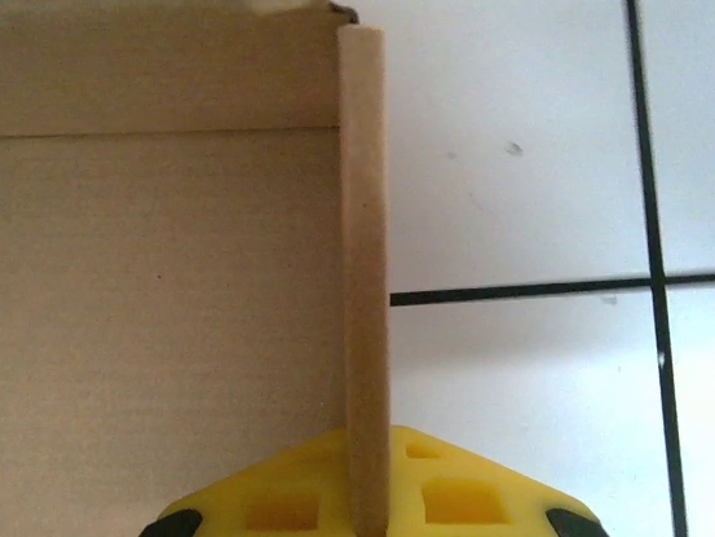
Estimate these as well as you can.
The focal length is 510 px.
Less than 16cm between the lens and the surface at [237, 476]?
Yes.

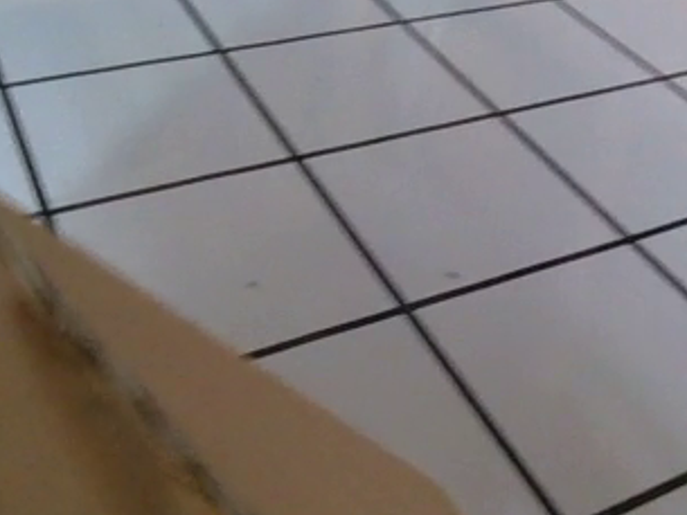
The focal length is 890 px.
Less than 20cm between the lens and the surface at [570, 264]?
No.

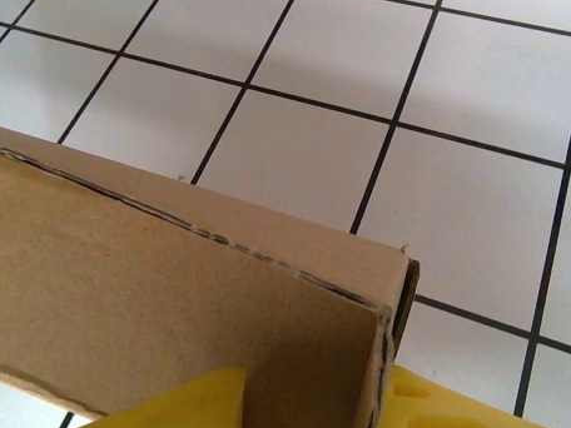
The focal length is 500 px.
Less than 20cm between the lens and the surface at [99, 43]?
No.

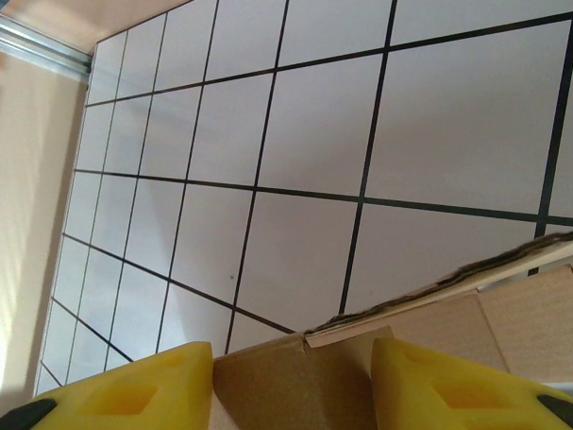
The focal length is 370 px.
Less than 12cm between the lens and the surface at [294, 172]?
No.

